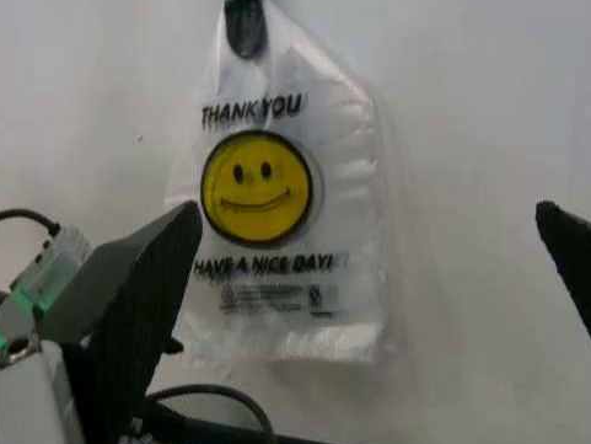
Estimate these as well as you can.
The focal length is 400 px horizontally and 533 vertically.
depth from camera for the spot at (573,434)
A rough figure will do.
49 cm
Which one is less deep in the scene, the bag at (268,215) or the spot at (3,251)?
the bag at (268,215)
Please tell me the depth of the spot at (541,390) as seen from the camera. A rough figure will do.
49 cm
How far is the spot at (69,182) located from the bag at (268,215)? A rough figure will do.
44 cm
What is the depth value of the spot at (525,282)? A rough figure will do.
47 cm
What's the distance from my viewpoint to the spot at (258,284)? A rough figure will do.
56 cm
How far away from the viewer does the spot at (69,182) sit? A rough figure will do.
76 cm
